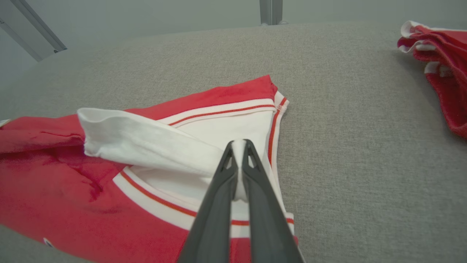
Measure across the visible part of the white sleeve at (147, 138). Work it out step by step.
Actual size ≈ 3.8 cm
Edge pixels: (142, 166), (152, 119)
Apparent size = √((152 - 142)² + (166 - 119)²) = 48 px
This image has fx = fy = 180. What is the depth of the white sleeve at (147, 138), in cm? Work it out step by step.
Distance = focal length × actual size / apparent size = 180 × 3.8 / 48 = 14.2 cm
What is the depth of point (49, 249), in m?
0.15
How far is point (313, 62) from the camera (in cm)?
22.5
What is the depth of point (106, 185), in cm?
15.5
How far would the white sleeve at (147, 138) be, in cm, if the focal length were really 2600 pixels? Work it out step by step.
Distance = focal length × actual size / apparent size = 2600 × 3.8 / 48 = 205.8 cm
